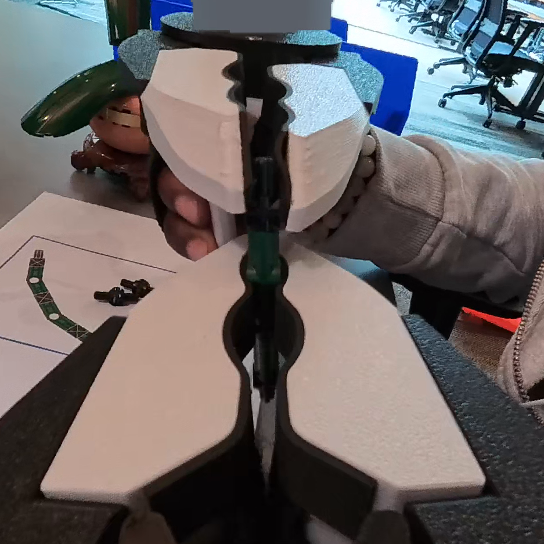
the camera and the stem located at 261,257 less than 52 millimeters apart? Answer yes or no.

no

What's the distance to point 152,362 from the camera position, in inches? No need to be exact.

3 inches

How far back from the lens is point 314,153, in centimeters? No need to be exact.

11 centimeters

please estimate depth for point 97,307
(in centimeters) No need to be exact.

25 centimeters

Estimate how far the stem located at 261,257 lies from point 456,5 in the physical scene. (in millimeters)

5981 millimeters

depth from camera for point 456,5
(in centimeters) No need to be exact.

500 centimeters

